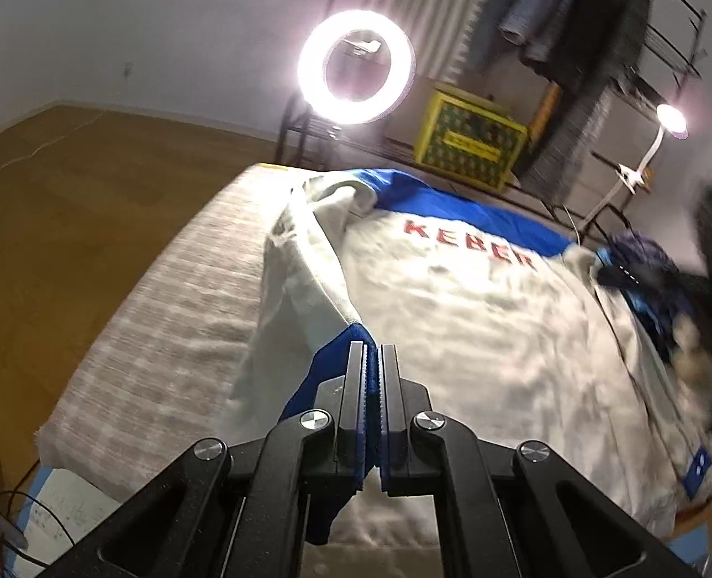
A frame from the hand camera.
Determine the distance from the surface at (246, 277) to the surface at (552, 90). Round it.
Close to 114 centimetres.
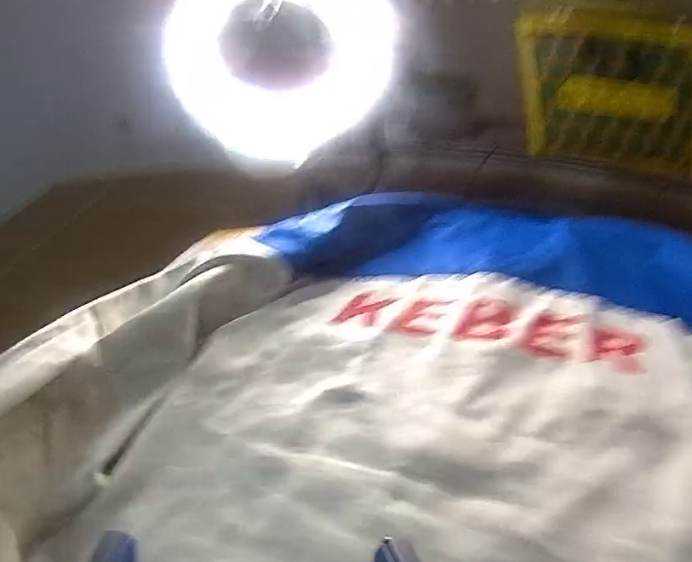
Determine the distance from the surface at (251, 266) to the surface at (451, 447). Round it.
Close to 28 centimetres.
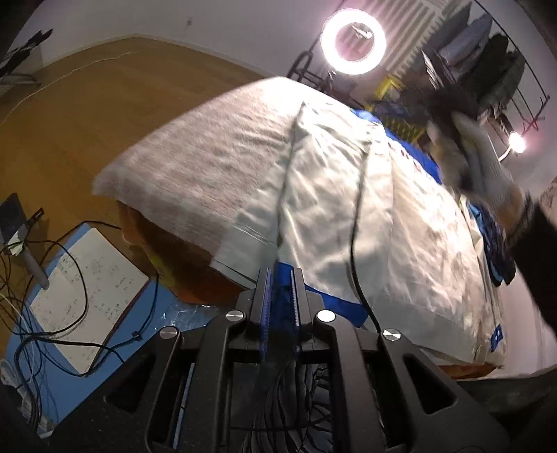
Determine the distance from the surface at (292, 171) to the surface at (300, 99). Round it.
Close to 34 centimetres.
